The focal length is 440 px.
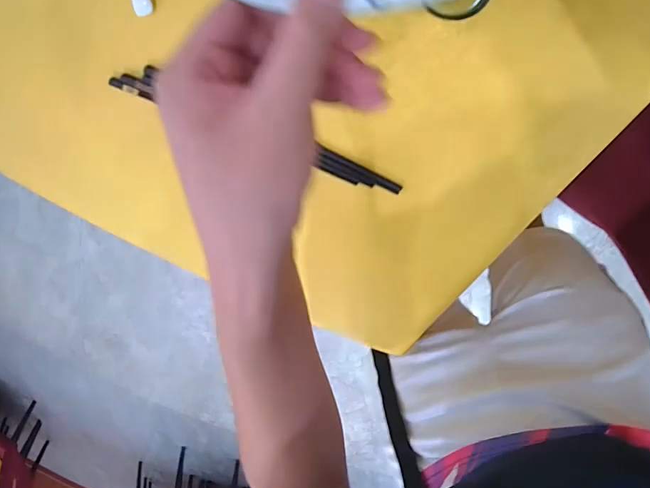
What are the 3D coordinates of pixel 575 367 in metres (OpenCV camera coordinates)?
(0.273, 0.137, 0.413)

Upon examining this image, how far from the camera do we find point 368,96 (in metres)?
0.182

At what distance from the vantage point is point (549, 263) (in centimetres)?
52.6

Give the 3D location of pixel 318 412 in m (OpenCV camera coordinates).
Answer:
(-0.009, 0.112, 0.283)

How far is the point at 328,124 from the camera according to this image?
0.376 m

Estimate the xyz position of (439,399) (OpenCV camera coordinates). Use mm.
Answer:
(134, 190, 497)

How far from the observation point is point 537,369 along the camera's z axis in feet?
1.438

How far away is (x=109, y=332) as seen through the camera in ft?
6.146

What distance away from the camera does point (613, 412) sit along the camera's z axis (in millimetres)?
369

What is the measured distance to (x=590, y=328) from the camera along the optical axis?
0.433 metres

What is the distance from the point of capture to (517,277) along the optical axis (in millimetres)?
549

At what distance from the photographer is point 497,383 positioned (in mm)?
461

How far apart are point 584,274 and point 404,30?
1.312ft
